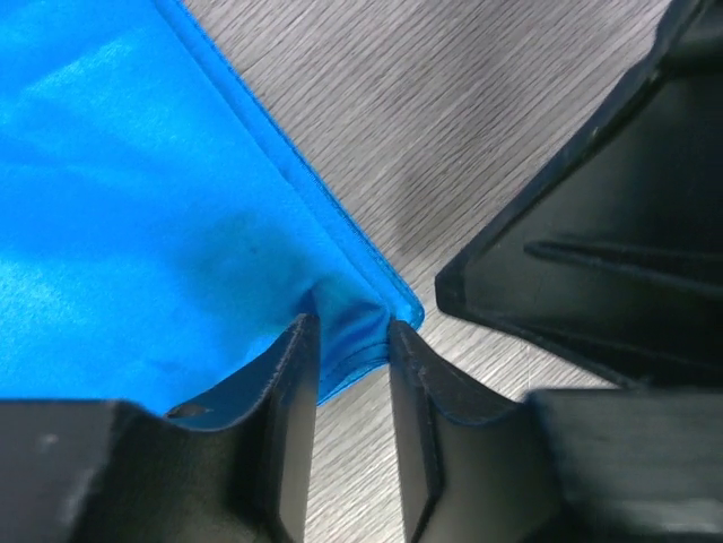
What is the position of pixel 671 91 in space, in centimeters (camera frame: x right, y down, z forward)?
(5.1, -3.0, 7.2)

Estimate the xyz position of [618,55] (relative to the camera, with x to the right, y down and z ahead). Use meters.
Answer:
(0.089, -0.076, 0.152)

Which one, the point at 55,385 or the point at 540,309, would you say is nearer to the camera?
the point at 540,309

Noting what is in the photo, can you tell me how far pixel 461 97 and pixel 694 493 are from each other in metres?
0.142

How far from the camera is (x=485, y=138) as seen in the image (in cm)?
15.3

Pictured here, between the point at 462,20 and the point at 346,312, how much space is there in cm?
10.5

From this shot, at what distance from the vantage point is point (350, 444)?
0.565 ft

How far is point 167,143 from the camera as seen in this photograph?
0.138 metres

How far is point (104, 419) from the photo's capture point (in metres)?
0.033

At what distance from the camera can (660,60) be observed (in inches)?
2.63

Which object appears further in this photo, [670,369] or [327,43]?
[327,43]

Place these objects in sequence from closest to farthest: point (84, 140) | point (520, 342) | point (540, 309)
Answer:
1. point (540, 309)
2. point (84, 140)
3. point (520, 342)

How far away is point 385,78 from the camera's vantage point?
0.146 m

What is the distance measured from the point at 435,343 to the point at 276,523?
106 millimetres

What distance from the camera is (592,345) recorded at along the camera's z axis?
0.314ft

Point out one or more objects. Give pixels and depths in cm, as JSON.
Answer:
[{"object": "napkin", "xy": [170, 227], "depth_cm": 14.4}]

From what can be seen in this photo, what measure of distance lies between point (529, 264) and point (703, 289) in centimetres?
3.4

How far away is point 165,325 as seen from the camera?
15.0 cm
